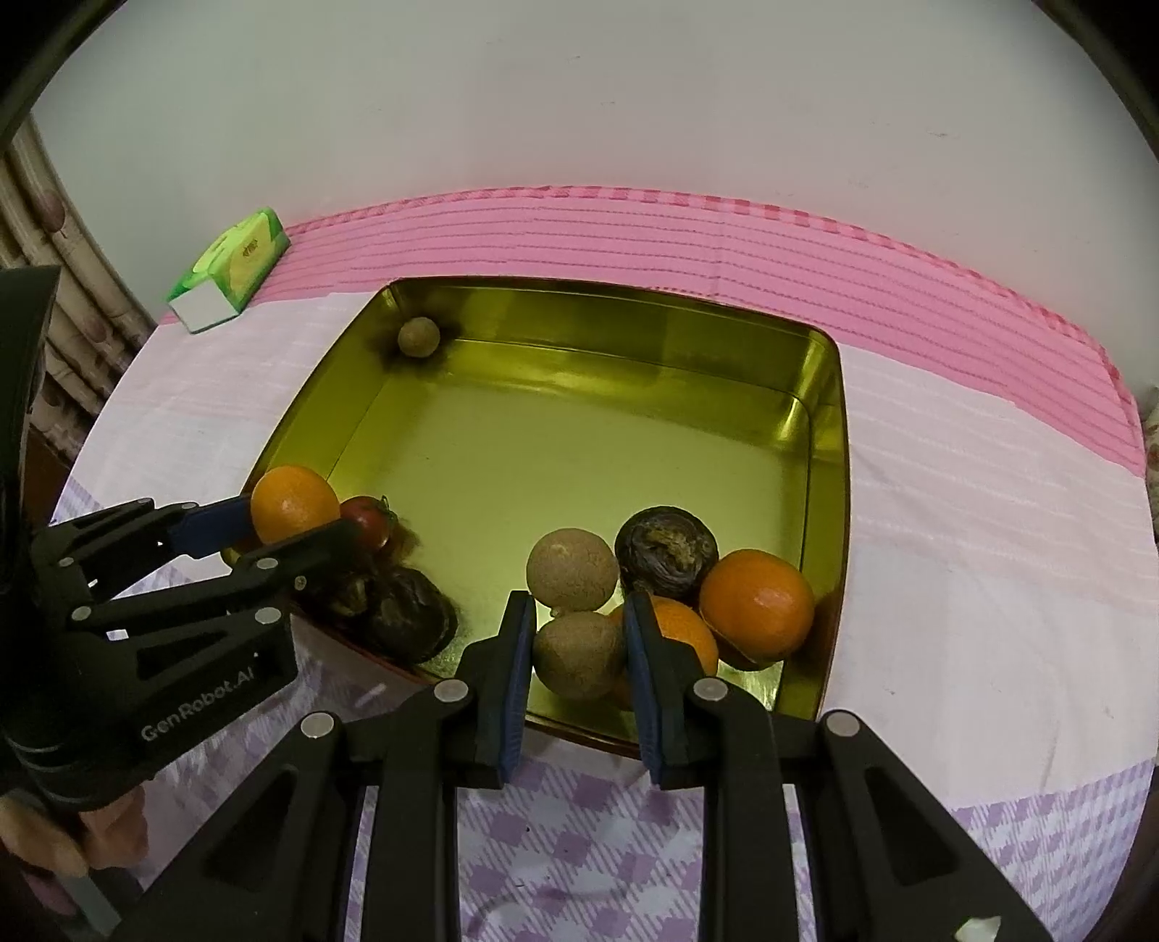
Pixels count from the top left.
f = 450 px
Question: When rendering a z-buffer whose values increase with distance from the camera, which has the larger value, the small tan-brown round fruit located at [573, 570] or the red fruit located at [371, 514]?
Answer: The red fruit.

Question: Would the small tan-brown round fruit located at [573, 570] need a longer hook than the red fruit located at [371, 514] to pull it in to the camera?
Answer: No.

